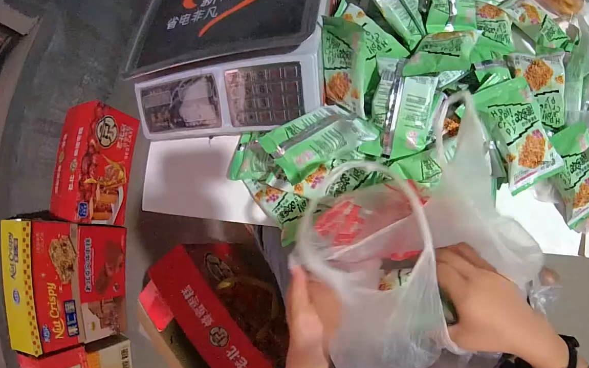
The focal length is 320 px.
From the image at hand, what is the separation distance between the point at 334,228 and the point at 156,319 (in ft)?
2.168

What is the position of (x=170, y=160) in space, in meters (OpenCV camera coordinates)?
(-0.218, -0.044, 0.520)

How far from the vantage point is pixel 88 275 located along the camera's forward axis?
90.4 centimetres

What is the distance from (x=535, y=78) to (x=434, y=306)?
313 millimetres

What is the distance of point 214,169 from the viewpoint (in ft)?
1.624

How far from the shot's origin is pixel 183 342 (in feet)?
2.194

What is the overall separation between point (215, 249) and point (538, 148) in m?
0.841

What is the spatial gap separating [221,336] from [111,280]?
66.0 centimetres

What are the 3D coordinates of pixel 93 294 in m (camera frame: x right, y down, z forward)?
(-0.743, 0.350, 0.909)

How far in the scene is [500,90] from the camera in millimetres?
308

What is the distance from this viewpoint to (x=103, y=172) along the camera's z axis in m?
1.019

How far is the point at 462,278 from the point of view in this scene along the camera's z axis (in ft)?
0.785

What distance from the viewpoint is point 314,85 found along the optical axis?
393 millimetres

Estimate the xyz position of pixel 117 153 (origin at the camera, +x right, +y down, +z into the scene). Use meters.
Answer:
(-0.695, -0.135, 1.083)

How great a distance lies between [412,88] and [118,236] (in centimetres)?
114.9

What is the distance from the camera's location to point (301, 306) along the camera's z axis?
0.294 meters

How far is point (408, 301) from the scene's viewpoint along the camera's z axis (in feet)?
0.765
